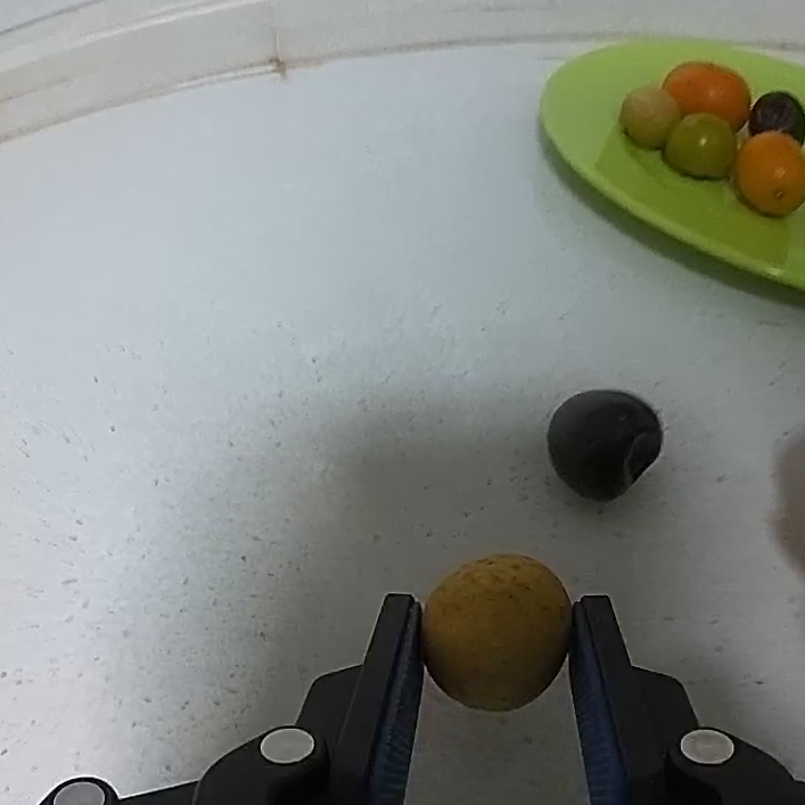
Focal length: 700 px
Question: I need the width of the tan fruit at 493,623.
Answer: 0.9 inches.

